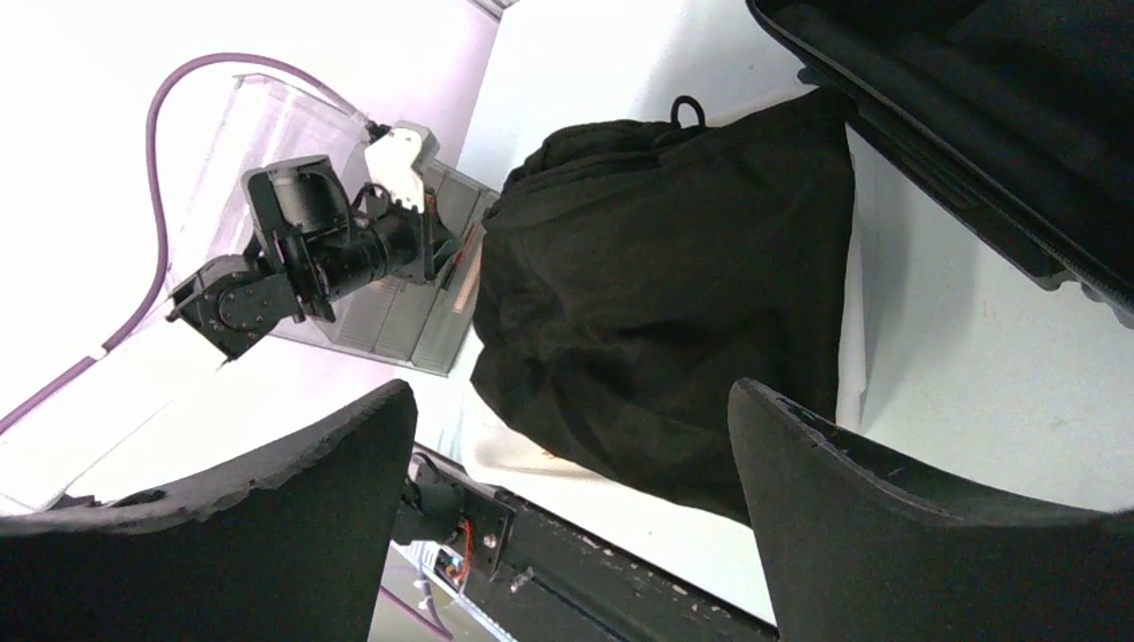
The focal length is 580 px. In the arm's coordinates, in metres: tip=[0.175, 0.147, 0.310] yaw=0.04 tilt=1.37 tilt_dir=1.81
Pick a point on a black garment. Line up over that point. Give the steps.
Black garment: pixel (667, 240)
Going straight down, the gripper lands at: (935, 486)
Error right in the picture ≈ -0.066 m
Error up in the picture ≈ 0.134 m
Picture right, in the arm's axes = (cos(yaw), sin(yaw)) = (cos(0.04), sin(0.04)) = (0.999, 0.040)
Picture up, in the arm's axes = (-sin(yaw), cos(yaw)) = (-0.040, 0.999)
Move = error right × picture right + error up × picture up = -0.066 × (0.999, 0.040) + 0.134 × (-0.040, 0.999) = (-0.071, 0.131) m
New position = tip + move = (0.175, 0.147) + (-0.071, 0.131) = (0.104, 0.278) m
Distance to move = √((-0.071)² + 0.131²) = 0.149 m
Lined up to begin with (within 0.02 m)? 0.149 ≥ 0.02, so no
